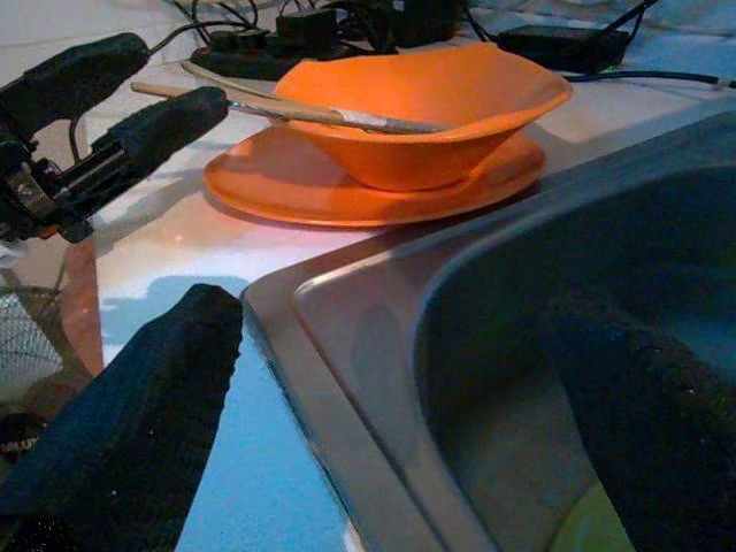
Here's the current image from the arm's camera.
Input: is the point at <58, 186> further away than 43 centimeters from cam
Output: no
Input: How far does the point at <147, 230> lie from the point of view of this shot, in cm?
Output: It's 30.6 centimeters away.
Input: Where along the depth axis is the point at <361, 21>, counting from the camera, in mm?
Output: Its depth is about 651 millimeters.
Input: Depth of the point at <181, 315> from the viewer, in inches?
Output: Maybe 3.2 inches.
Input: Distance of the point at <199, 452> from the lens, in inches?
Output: Its depth is about 3.0 inches.
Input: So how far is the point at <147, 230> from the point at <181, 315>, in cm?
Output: Roughly 25.5 centimeters.
